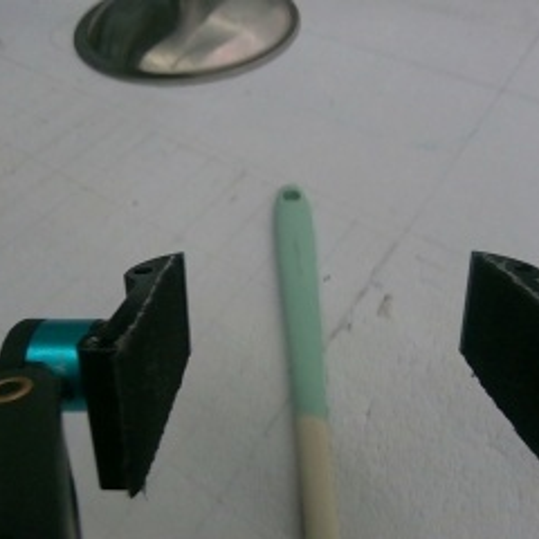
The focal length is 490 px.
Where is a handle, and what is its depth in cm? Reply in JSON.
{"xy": [299, 279], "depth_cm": 19.0}
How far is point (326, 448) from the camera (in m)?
0.151
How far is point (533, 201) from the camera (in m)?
0.215
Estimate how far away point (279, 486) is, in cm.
14.6
